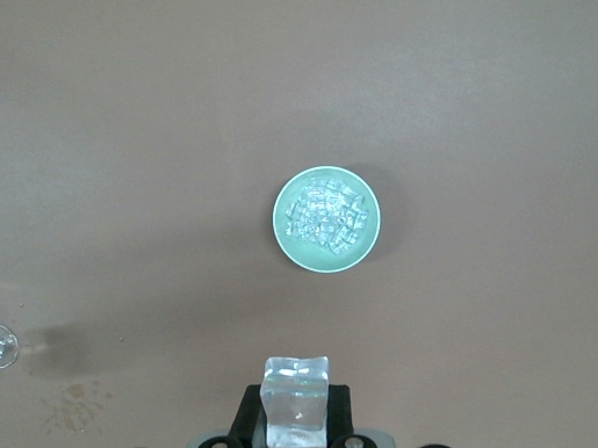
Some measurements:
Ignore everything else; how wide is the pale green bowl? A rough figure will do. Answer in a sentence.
The estimated width of the pale green bowl is 5 in.
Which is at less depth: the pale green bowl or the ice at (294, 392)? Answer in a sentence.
Depth-wise, of the pale green bowl and the ice at (294, 392), the nearer is the ice.
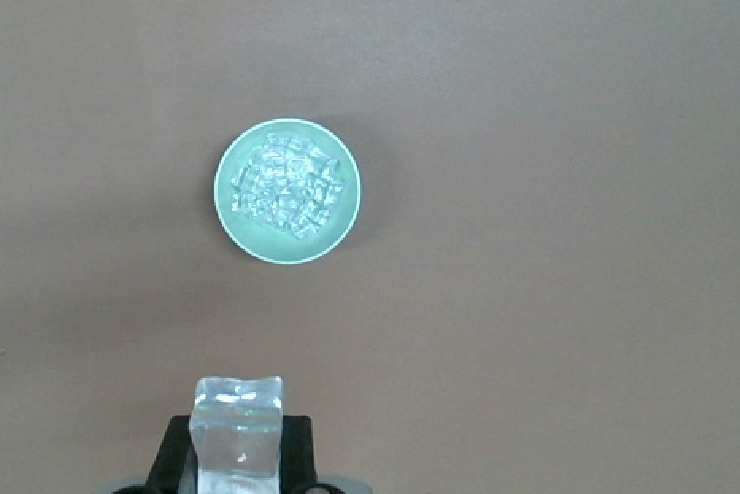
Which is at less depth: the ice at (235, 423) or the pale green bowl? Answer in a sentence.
Depth-wise, of the ice at (235, 423) and the pale green bowl, the nearer is the ice.
